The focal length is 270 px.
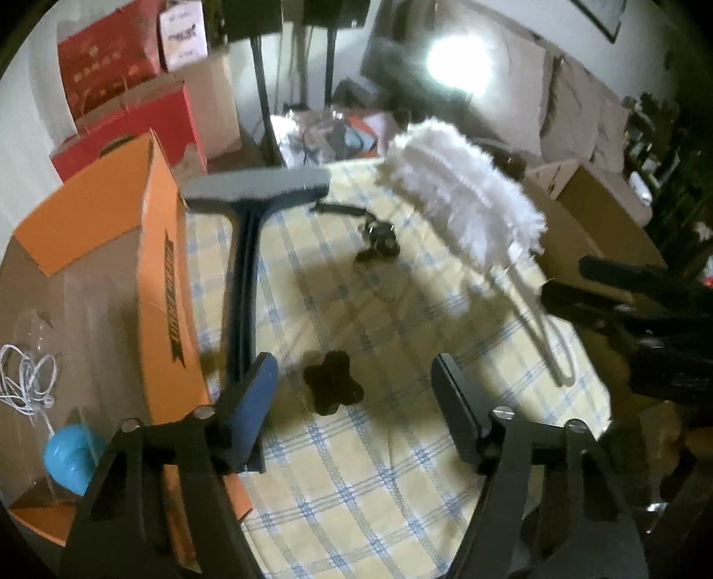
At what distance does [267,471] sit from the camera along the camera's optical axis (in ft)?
0.546

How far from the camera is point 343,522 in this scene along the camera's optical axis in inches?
5.84

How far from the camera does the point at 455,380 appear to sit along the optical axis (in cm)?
8.9

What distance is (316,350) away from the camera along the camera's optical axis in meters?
0.215

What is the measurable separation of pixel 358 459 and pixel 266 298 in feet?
0.510

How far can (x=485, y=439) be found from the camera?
6.6 centimetres

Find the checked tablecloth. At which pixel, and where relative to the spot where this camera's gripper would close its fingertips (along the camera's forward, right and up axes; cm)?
[357, 490], offset (3.1, 0.2, -11.0)

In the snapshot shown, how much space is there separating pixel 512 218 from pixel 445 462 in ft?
0.788

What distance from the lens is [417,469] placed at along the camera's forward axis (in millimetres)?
169

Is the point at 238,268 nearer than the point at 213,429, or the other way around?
the point at 213,429

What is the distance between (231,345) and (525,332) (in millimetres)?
260

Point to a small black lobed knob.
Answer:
(333, 383)

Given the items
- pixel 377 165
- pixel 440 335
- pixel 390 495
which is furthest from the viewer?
pixel 377 165

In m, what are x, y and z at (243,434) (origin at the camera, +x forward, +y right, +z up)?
(0.073, -0.035, -0.045)

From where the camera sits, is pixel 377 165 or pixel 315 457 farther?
pixel 377 165

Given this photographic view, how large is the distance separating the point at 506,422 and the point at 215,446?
8.6 centimetres

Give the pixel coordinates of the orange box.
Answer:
[112,267]

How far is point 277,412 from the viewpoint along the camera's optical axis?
19.0cm

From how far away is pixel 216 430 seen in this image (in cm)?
6.7

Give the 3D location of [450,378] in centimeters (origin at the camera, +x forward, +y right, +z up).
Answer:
(9.1, 3.4, -3.1)

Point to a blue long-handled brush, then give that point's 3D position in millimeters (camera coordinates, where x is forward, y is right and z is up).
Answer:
[243, 276], at (234, -101, 14)
